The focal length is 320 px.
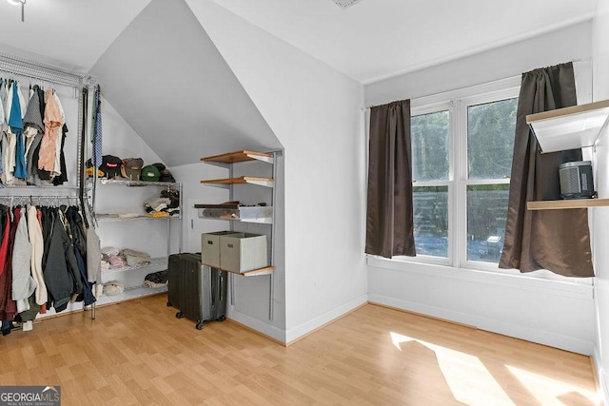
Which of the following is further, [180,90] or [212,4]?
[180,90]

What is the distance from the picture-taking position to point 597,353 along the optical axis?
2273 mm

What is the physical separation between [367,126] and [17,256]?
11.7ft

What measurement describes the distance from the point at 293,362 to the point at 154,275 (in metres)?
2.40

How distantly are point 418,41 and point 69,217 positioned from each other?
11.9 feet

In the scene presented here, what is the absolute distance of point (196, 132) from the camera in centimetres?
333

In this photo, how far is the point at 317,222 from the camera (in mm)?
3084

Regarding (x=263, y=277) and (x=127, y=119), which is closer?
(x=263, y=277)

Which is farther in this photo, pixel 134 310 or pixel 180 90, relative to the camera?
pixel 134 310

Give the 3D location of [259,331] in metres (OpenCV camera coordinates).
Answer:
(-0.41, 1.16, 2.88)

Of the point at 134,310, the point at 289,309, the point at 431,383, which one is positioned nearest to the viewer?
the point at 431,383

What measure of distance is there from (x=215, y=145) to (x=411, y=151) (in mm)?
2074

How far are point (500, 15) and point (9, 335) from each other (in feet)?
15.9

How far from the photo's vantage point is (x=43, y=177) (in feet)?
9.73

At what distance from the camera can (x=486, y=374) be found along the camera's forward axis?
2.23 meters

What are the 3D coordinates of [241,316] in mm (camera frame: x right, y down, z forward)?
(-609, 1090, 3066)

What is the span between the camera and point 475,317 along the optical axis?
9.83 ft

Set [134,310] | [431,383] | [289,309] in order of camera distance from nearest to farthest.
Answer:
[431,383], [289,309], [134,310]

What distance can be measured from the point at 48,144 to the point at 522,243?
4308mm

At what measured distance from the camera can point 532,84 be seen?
2615mm

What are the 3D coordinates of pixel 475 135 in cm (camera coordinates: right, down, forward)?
(165, -65, 308)

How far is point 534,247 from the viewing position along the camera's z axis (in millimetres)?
2607

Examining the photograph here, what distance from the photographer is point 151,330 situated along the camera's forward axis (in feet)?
9.65
